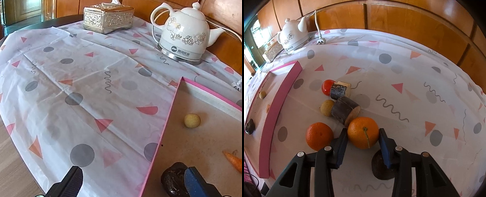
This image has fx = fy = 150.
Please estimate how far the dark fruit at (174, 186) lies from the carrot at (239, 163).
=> about 14.3 cm
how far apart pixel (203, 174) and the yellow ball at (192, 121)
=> about 8.3 cm
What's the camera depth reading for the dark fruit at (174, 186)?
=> about 12.3 cm
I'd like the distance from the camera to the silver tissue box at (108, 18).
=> about 48.1 cm
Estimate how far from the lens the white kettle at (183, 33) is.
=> about 37.7 cm
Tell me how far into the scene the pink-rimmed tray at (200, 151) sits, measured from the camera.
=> about 19.4 cm
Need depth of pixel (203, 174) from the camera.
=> about 16.6 cm
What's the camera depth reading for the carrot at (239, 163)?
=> about 16.8 cm
